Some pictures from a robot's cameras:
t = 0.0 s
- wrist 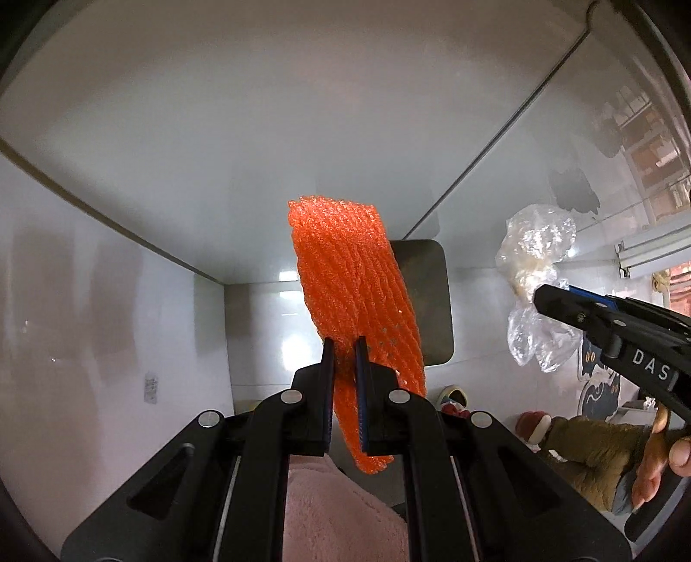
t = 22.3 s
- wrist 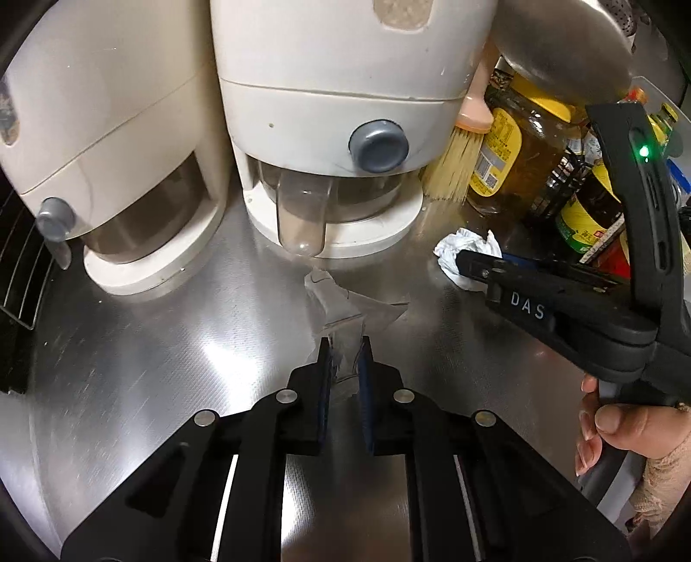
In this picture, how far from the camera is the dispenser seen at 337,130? The depth is 3.9 inches.
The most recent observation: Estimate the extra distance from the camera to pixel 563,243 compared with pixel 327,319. My estimate is 2.6 inches.
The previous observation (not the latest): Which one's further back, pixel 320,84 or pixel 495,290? Farther: pixel 495,290
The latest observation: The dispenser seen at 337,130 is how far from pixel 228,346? Estimated: 5.2 inches.
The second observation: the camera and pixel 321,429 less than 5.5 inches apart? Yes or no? Yes
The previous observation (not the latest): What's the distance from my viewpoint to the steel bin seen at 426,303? 14.6 inches, roughly.
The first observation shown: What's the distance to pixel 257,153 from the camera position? Around 6.5 inches.
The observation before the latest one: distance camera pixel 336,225 5.1 inches, roughly.
